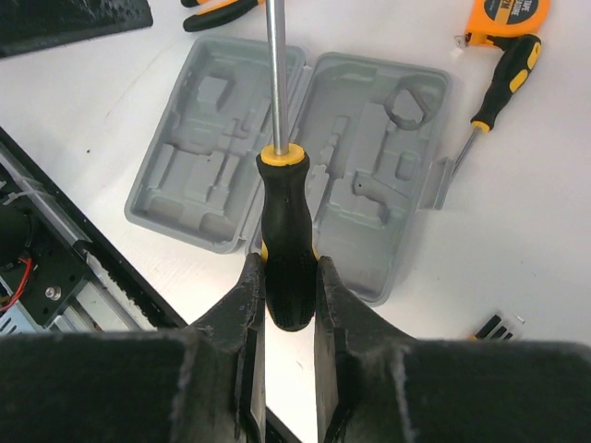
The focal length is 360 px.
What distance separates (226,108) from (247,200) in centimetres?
10.5

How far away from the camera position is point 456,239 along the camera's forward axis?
0.929ft

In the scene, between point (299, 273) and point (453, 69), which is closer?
point (299, 273)

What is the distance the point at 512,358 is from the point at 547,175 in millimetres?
305

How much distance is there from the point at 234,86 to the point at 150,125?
0.099 m

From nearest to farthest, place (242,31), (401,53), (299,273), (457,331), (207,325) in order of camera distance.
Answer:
(207,325)
(299,273)
(457,331)
(401,53)
(242,31)

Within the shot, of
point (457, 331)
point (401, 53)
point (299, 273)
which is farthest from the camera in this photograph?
point (401, 53)

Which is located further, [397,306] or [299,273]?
[397,306]

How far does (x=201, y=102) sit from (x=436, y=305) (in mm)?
277

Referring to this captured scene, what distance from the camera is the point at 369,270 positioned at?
288 mm

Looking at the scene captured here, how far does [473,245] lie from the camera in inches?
11.01

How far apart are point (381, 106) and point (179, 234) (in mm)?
207

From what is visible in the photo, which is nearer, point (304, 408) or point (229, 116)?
point (304, 408)

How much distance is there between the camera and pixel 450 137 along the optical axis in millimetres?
301

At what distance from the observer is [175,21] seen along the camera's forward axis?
1.311ft

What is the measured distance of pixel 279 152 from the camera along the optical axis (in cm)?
11.4

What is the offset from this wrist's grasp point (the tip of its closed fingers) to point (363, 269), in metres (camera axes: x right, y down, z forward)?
(0.054, 0.022, 0.140)

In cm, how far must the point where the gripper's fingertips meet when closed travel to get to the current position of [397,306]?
16.3

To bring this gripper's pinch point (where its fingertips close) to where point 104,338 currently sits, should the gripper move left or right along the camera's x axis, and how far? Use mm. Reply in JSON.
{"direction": "left", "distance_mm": 16}

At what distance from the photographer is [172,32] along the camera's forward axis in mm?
397

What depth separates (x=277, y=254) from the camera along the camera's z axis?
0.127 m

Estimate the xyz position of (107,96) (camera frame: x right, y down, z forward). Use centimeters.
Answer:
(-21.3, -13.9, 39.9)

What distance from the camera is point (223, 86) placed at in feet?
1.132

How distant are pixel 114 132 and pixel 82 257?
0.447 ft

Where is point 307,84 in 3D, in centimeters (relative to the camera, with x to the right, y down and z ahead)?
(0.8, -12.1, 31.9)

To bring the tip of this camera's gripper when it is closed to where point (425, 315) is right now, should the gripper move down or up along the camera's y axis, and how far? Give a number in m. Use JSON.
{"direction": "down", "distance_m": 0.055}

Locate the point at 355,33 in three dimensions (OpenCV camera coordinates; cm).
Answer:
(5.4, -18.1, 34.5)
